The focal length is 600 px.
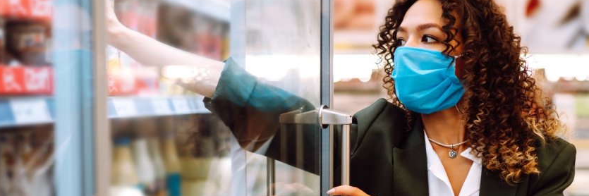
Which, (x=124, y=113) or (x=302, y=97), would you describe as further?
(x=302, y=97)

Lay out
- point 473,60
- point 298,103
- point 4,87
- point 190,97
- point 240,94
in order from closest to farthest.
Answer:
1. point 4,87
2. point 190,97
3. point 240,94
4. point 298,103
5. point 473,60

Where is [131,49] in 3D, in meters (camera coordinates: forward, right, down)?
(0.58, -0.16, -0.05)

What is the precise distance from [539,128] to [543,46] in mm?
2681

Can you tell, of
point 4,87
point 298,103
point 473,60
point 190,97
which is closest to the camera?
point 4,87

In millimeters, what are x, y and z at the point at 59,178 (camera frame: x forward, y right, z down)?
(491, -190, 65)

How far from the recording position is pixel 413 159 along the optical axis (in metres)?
1.43

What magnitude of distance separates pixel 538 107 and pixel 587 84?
2.81 metres

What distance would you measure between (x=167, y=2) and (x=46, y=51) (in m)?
0.18

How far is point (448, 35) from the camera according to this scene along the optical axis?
136cm

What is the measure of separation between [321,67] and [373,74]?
3080mm

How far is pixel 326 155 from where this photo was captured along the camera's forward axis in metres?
1.26

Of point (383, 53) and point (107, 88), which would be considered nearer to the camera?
point (107, 88)

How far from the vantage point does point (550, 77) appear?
407 cm

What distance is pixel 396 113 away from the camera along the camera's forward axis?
59.6 inches

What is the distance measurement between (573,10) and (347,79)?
5.26 ft

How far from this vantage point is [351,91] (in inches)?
172

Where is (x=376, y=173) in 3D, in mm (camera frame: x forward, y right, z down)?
(1437, 199, 182)

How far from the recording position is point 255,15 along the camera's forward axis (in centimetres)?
91

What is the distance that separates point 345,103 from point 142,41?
3.71 m

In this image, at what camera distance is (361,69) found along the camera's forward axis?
436 centimetres

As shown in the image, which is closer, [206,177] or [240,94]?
[206,177]

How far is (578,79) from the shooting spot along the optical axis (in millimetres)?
4015
